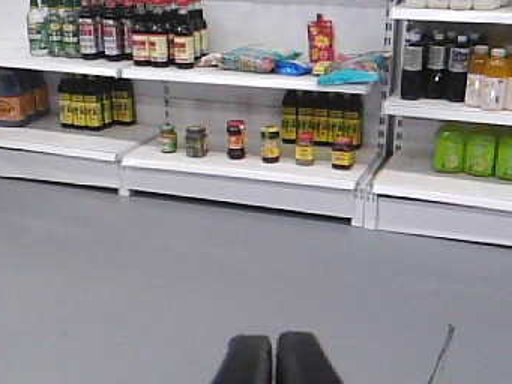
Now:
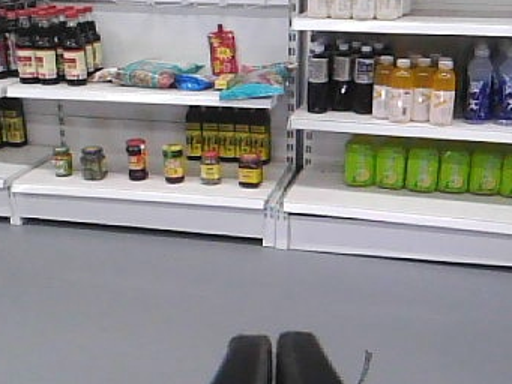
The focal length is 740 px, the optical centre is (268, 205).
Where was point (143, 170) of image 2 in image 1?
[241, 149]
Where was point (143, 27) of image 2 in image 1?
[247, 16]
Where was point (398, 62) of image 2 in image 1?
[493, 51]
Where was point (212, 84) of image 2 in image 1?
[310, 70]
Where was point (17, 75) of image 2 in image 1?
[131, 58]
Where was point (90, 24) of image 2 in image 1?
[199, 12]
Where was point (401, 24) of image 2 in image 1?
[498, 15]
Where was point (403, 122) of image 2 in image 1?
[495, 110]
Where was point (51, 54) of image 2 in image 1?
[163, 39]
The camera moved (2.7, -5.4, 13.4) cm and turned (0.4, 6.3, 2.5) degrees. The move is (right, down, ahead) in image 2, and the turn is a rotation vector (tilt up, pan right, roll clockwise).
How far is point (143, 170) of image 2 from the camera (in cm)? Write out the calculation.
In image 1: (241, 149)
Lens distortion: small
With the camera's turn undone = (241, 149) rotated by (-0.4, -6.3, -2.5) degrees = (157, 157)
Shift in x = 157 - 143 = 14 px
Pixels from centre = 157 - 268 = -111 px
Depth = (focal length * move right - pixels from centre * move ahead) / shift = (740 * 2.7 - (-111) * 13.4) / 14 = (1998 - (-1487.4)) / 14 = 3485.4 / 14 = 249.0 cm
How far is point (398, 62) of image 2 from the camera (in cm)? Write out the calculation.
In image 1: (493, 51)
Lens distortion: small
With the camera's turn undone = (493, 51) rotated by (-0.4, -6.3, -2.5) degrees = (400, 53)
Shift in y = 53 - 62 = -9 px, too small to triangulate
Depth by eye: about 215.9 cm
